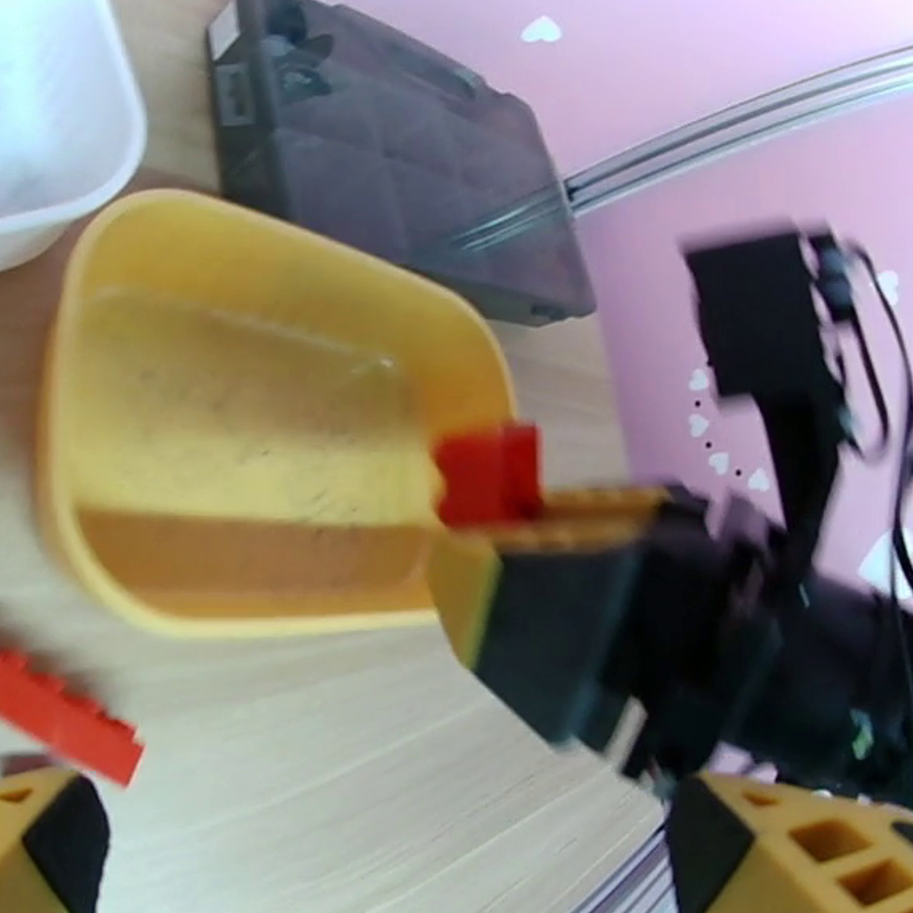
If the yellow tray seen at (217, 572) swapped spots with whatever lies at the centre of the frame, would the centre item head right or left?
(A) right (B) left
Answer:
(B)
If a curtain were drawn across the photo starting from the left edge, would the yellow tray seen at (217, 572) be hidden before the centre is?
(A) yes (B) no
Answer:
(A)
